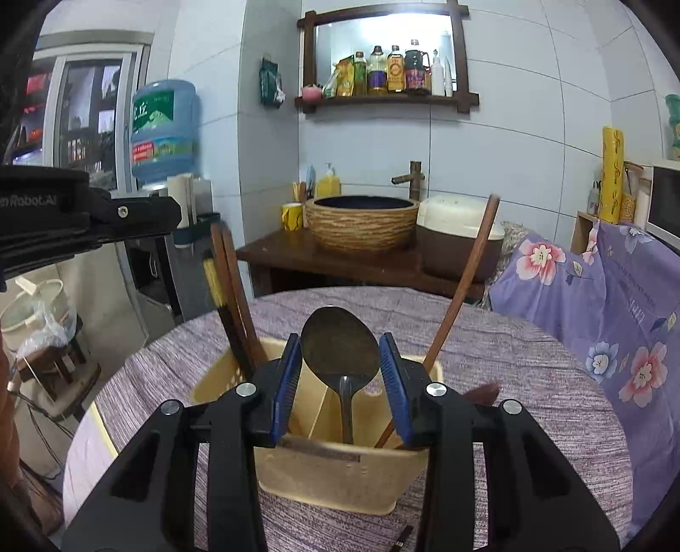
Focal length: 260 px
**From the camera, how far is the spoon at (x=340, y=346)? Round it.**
11 cm

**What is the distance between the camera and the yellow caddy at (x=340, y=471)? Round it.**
12 cm

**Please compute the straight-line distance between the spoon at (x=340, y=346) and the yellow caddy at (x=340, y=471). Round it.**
8 cm

